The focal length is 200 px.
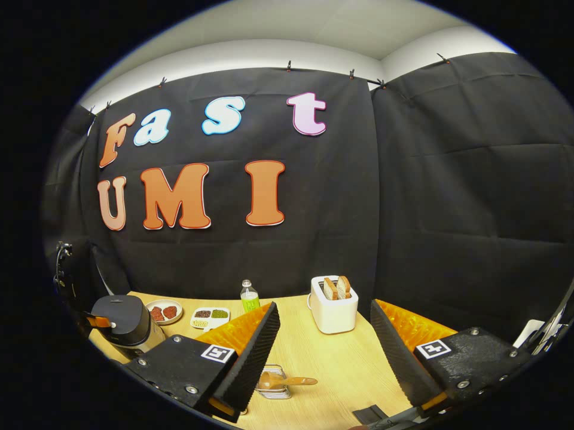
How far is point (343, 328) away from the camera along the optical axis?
0.490 metres

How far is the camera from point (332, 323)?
19.19 inches

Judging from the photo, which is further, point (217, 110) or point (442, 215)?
point (217, 110)

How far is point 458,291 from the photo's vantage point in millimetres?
458

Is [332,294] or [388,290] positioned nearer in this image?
[332,294]

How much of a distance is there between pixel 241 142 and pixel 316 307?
0.794 meters

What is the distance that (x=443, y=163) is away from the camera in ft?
1.808

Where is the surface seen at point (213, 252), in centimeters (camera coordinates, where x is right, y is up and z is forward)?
(-33.6, -18.9, 81.0)

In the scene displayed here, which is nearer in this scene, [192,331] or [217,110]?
[192,331]

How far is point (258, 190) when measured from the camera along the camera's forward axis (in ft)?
2.657

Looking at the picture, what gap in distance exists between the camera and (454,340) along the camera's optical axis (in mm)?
46

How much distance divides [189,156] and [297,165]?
49.6 centimetres

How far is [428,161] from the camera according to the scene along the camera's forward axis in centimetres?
61.9

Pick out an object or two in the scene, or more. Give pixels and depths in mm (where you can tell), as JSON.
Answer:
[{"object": "wire holder", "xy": [274, 388]}, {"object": "worktop", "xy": [331, 364], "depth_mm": 355}, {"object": "toaster", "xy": [333, 310], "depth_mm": 480}, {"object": "green bottle", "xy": [249, 296], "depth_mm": 585}]

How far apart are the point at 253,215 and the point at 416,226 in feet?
2.325

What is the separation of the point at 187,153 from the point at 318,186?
24.94 inches

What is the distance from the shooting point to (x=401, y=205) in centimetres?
76.6

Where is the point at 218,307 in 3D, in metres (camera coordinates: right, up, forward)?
(-0.327, -0.459, 0.733)
